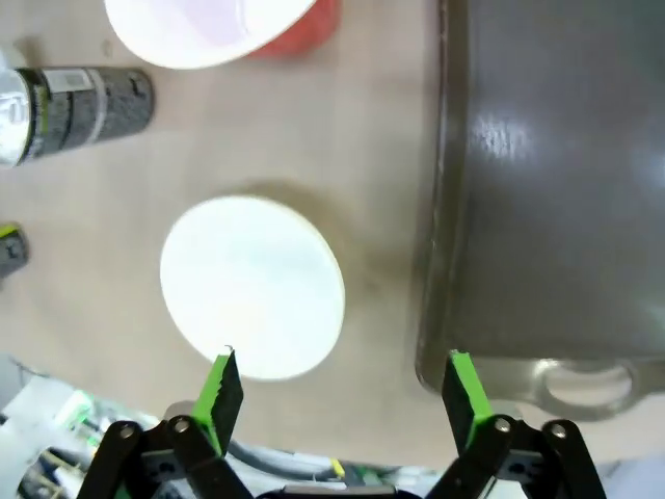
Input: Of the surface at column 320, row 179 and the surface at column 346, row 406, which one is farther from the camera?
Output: the surface at column 346, row 406
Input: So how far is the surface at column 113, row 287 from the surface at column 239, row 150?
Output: 6.8 inches
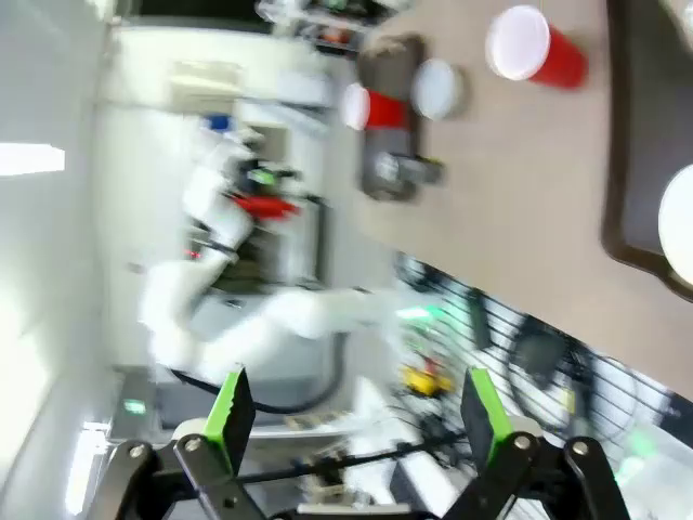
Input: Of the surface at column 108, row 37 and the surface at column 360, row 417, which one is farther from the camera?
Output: the surface at column 108, row 37
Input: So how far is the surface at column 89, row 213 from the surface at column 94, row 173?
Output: 19.6 inches
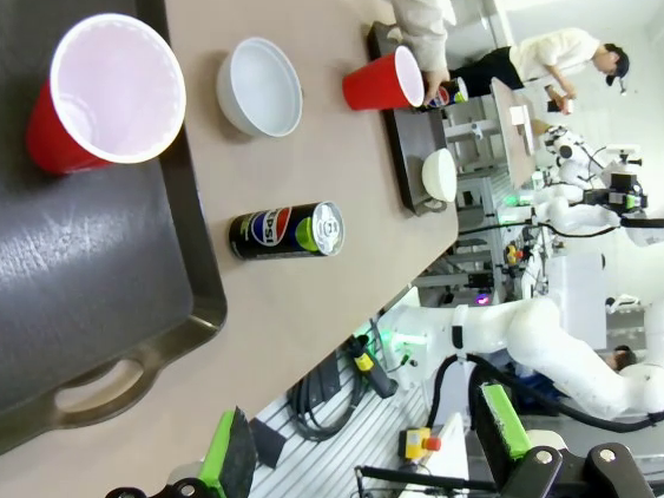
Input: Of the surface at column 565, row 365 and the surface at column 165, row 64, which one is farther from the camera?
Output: the surface at column 565, row 365
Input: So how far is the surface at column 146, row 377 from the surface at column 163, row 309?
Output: 2.8 inches
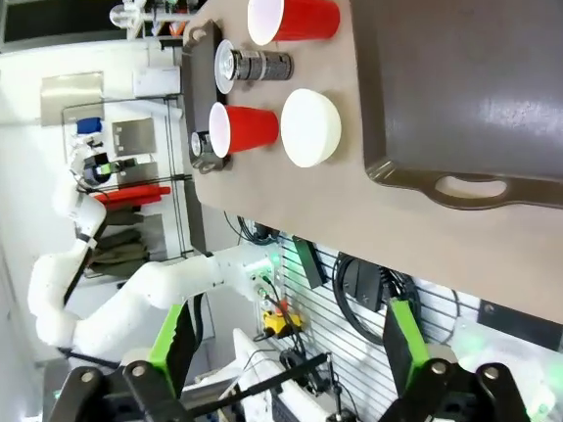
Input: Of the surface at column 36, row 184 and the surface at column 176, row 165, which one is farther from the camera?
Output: the surface at column 176, row 165
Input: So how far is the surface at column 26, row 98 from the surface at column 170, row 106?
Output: 75.1 inches
